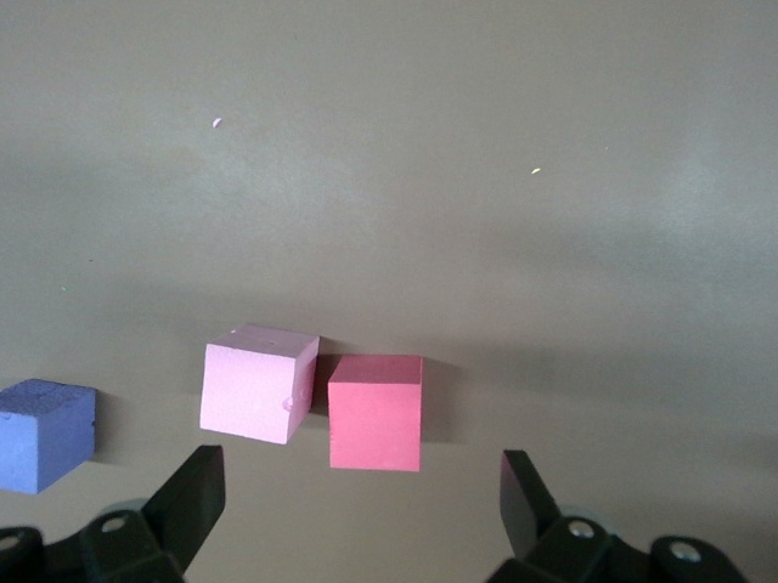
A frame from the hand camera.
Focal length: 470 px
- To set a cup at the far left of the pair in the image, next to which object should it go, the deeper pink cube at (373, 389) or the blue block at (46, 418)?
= the blue block
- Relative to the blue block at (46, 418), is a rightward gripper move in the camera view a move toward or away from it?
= away from
